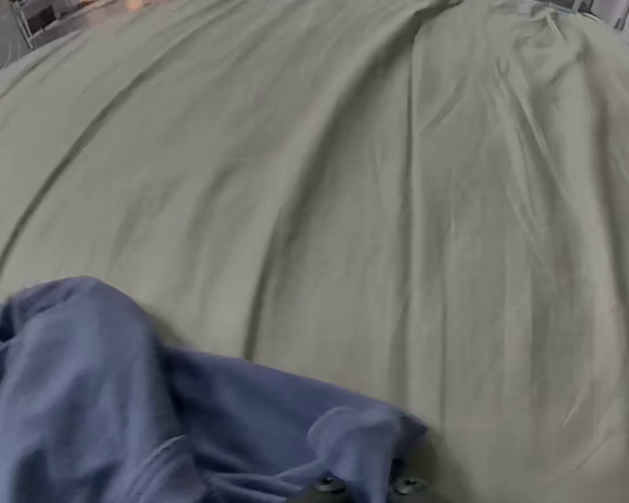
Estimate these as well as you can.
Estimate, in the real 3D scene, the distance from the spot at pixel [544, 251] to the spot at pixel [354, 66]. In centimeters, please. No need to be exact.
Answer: 19 cm
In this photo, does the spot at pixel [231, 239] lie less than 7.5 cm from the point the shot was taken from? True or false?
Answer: false
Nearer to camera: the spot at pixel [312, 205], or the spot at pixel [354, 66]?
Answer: the spot at pixel [312, 205]
